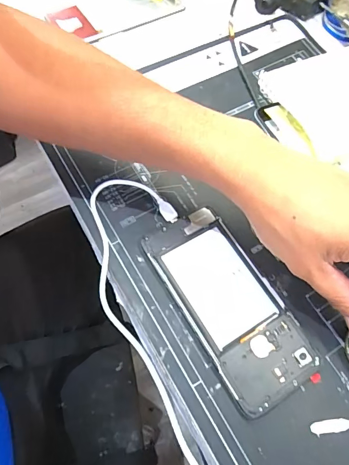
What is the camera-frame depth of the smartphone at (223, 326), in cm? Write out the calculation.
Edge pixels: (178, 219), (288, 396)
Actual size across the view ≈ 16.5 cm
Size in pixels = √((288 - 178)² + (396 - 219)²) = 208 px
Focal length ≈ 370 px
Distance = focal length · actual size / size in pixels = 370 · 16.5 / 208 = 29.4 cm
